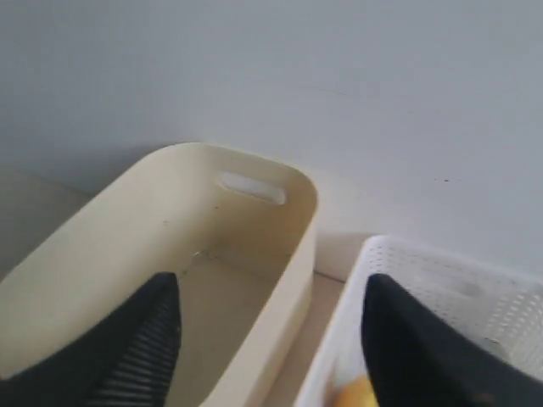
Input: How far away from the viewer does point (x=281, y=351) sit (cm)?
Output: That's 35.8 centimetres.
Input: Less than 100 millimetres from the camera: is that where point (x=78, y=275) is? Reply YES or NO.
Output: NO
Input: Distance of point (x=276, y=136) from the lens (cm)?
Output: I'd say 35.3 centimetres.
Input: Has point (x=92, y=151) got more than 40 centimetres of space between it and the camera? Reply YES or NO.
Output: YES
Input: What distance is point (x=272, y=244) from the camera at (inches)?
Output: 17.3 inches.
